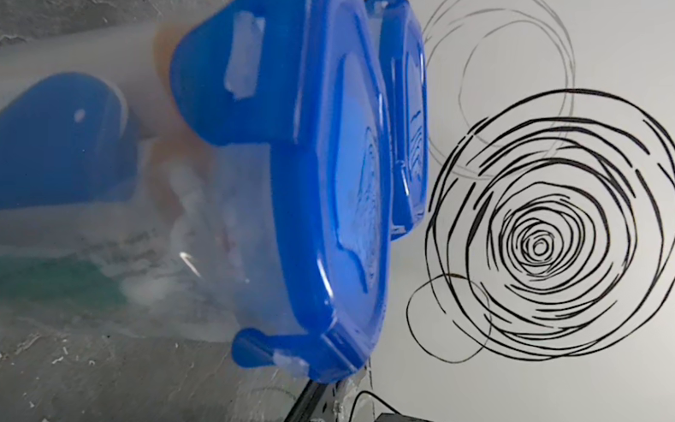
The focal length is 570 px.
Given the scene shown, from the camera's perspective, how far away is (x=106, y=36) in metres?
0.140

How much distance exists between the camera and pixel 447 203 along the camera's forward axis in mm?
740

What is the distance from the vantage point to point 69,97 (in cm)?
13.1

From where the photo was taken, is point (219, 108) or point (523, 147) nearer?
point (219, 108)

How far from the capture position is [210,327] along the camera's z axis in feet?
0.420

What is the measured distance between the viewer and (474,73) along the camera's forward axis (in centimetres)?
70.8

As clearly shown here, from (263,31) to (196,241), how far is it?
4.0cm

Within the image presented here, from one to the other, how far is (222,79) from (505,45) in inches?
25.27

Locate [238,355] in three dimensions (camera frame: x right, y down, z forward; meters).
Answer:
(-0.022, 0.031, 0.126)

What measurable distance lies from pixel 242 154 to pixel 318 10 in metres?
0.031

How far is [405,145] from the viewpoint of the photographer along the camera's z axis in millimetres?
214

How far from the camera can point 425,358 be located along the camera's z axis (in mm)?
788

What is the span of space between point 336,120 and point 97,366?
7.78 inches

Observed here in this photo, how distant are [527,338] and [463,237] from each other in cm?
15.5

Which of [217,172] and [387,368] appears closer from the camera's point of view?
[217,172]

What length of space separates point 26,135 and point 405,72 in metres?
0.132

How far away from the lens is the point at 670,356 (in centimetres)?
70.9

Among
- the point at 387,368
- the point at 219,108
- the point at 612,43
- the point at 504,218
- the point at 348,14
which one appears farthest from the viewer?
the point at 387,368

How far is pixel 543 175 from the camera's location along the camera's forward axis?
708 millimetres

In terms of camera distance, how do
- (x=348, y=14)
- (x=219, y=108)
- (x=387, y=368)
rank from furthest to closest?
1. (x=387, y=368)
2. (x=348, y=14)
3. (x=219, y=108)

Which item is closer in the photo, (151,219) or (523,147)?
(151,219)

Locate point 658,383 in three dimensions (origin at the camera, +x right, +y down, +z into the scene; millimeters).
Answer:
(417, 212, 719)

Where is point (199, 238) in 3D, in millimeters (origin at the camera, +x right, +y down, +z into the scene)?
(-28, 6, 117)
